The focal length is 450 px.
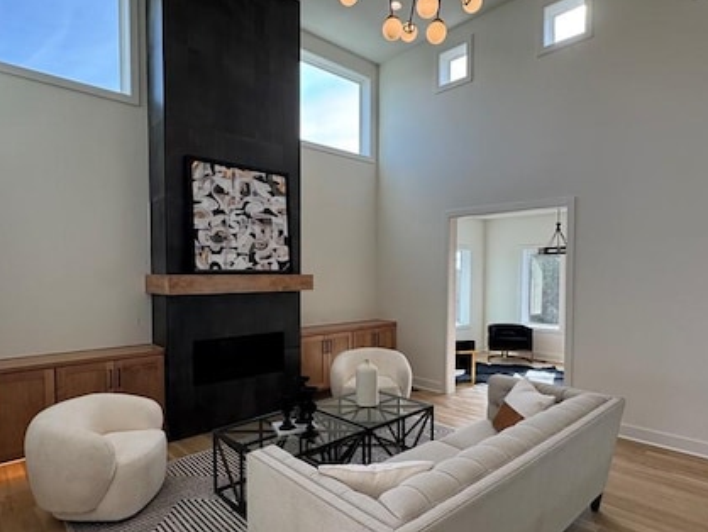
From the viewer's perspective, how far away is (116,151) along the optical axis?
4.54m

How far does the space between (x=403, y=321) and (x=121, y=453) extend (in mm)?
4198

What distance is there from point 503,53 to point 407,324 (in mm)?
3547

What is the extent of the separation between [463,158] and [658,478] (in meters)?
3.89

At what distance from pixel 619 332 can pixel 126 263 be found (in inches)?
192

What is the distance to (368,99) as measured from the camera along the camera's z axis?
683 centimetres

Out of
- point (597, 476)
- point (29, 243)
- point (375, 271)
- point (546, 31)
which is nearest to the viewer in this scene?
point (597, 476)

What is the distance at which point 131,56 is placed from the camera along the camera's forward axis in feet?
15.4

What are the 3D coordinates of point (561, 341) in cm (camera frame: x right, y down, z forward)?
(379, 139, 811)

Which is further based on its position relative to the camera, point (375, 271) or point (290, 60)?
point (375, 271)

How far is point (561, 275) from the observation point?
8.33 m

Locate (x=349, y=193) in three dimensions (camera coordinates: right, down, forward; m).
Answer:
(-0.04, -1.00, 6.55)

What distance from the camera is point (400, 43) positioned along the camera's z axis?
627 centimetres

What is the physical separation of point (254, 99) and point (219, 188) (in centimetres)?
113

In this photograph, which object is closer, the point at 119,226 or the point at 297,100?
the point at 119,226

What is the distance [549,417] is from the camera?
7.44 feet

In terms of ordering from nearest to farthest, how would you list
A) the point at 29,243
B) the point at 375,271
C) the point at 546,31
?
1. the point at 29,243
2. the point at 546,31
3. the point at 375,271

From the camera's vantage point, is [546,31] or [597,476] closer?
[597,476]

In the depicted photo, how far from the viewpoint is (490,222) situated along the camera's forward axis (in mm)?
9140

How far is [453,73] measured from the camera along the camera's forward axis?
600cm

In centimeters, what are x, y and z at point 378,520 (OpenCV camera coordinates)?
(8, 80, 137)

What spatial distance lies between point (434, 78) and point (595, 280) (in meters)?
3.33

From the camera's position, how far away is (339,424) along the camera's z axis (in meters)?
3.18
